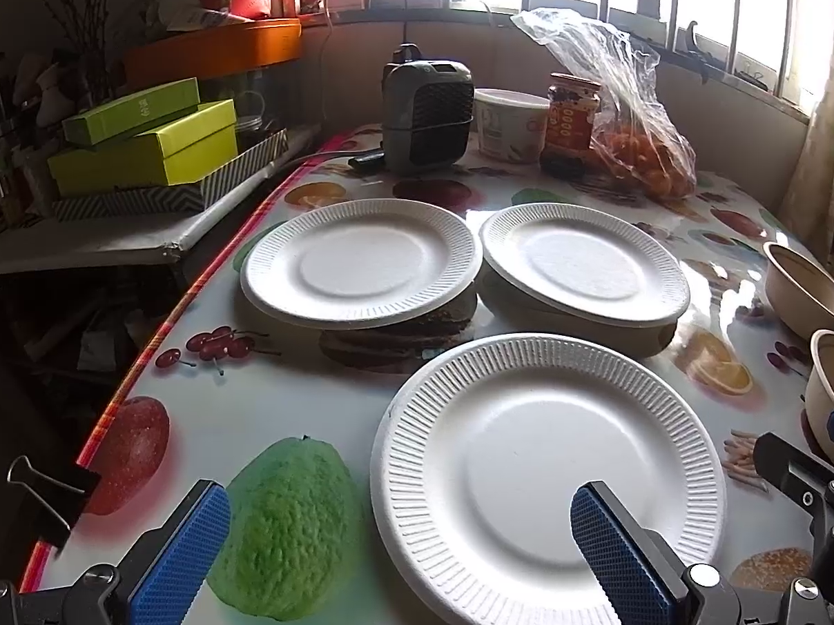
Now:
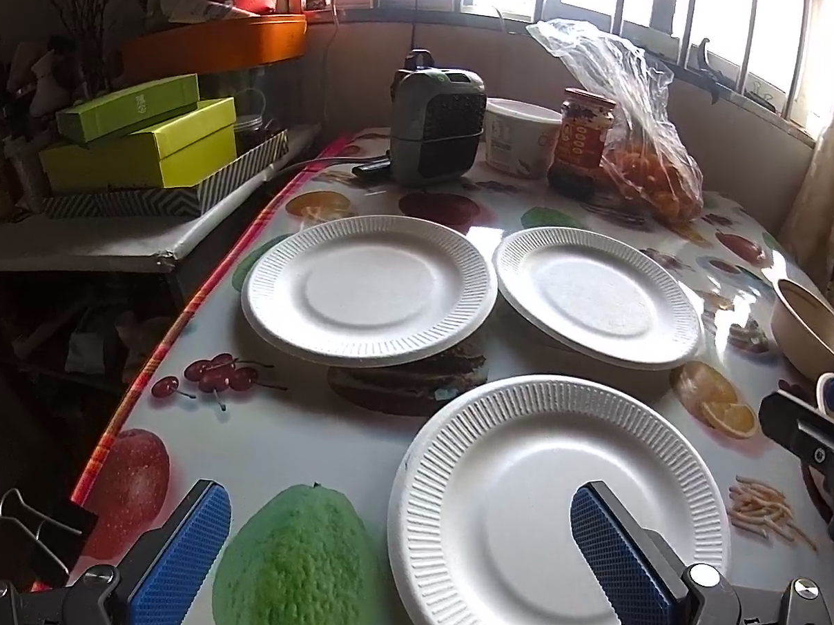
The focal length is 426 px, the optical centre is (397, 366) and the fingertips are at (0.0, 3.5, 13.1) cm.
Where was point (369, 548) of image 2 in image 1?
[353, 495]
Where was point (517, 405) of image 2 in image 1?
[501, 360]
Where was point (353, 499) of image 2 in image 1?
[340, 450]
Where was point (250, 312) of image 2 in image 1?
[248, 288]
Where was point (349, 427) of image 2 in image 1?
[339, 385]
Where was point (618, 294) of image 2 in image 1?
[606, 262]
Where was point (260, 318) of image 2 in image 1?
[257, 292]
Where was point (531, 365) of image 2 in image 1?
[516, 325]
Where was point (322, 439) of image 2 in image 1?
[313, 396]
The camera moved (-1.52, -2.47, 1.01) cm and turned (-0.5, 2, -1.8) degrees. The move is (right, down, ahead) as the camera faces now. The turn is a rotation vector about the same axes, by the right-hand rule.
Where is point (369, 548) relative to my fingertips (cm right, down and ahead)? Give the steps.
Same point in image 1: (353, 495)
Lens distortion: too large to triangulate
Depth by eye ≈ 17.5 cm
Right of the camera ≈ -1.2 cm
Down from the camera ≈ 8.0 cm
Offset = (right, down, depth) - fingertips = (-1.2, 8.0, 17.5) - (0.0, 3.5, 13.1) = (-1.2, 4.5, 4.4) cm
Between the fingers? no
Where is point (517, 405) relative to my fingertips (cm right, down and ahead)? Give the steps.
Same point in image 1: (501, 360)
Lens distortion: small
Corrected for the turn = (501, 360) rotated by (0.5, -2, 1.8) degrees = (486, 359)
Parallax in y = 359 - 405 = -46 px
Pixels from centre = 359 - 366 = -7 px
Depth = (focal length × move down - pixels from centre × move ahead) / parallax = (426 × (-2.47) - (-7) × 1.01) / (-46) = (-1052.22 - (-7.07)) / (-46) = -1045.15 / (-46) = 22.7 cm
Right of the camera ≈ 6.6 cm
Down from the camera ≈ 2.1 cm
Offset = (right, down, depth) - fingertips = (6.6, 2.1, 22.7) - (0.0, 3.5, 13.1) = (6.6, -1.4, 9.6) cm
Between the fingers? no
